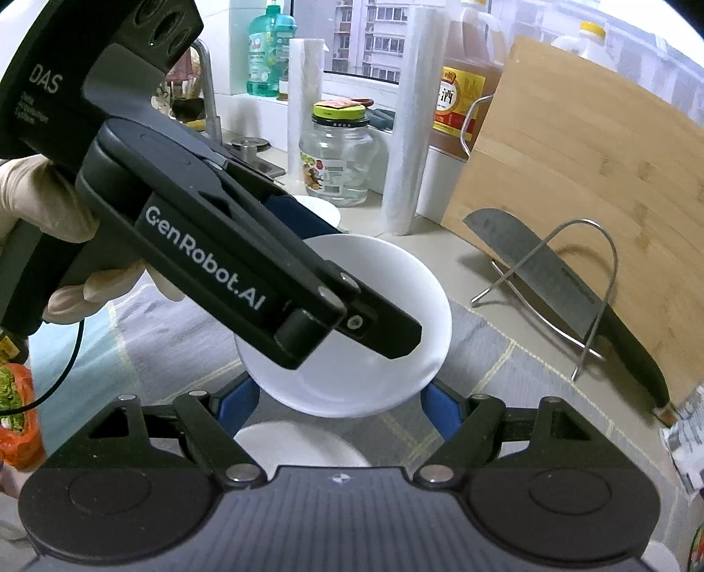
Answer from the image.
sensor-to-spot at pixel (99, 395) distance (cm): 22.7
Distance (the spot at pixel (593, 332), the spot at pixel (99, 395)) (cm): 45.7
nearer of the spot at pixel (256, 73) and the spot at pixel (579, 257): spot at pixel (579, 257)
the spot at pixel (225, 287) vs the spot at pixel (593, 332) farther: spot at pixel (593, 332)
